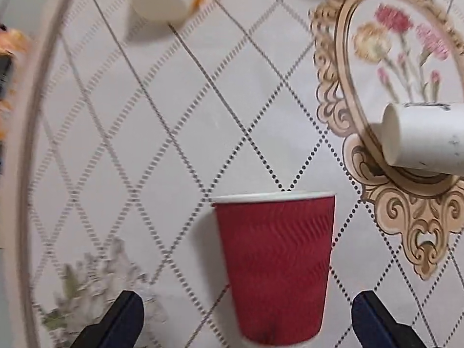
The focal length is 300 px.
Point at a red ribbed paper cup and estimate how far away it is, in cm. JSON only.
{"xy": [277, 236], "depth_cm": 18.0}
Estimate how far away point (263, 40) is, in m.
0.263
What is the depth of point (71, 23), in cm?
27.4
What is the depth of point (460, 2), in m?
0.259
